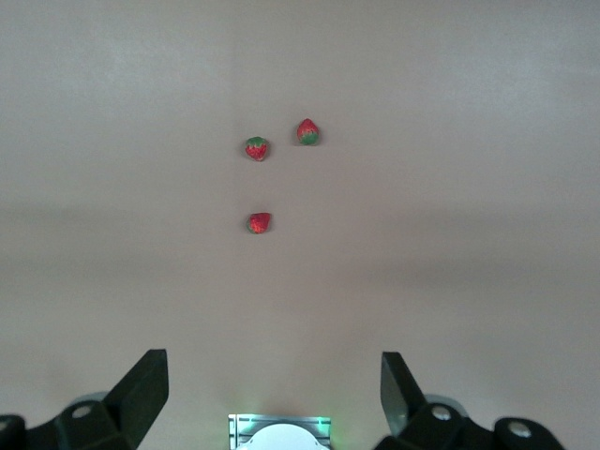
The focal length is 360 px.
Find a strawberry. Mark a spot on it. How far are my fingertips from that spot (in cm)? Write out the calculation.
Where the fingertips would meet: at (278, 358), depth ≈ 16.4 cm
Strawberry: at (307, 133), depth ≈ 52.2 cm
Forward = object depth - fingertip depth = 52.2 - 16.4 = 35.8 cm
Right of the fingertips ≈ 1.7 cm
Down from the fingertips ≈ -19.3 cm
Total distance = √(forward² + right² + down²) = √(35.8² + 1.7² + (-19.3)²) = 40.7 cm
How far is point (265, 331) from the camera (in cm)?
64.6
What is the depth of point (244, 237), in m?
0.597
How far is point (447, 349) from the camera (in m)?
0.655
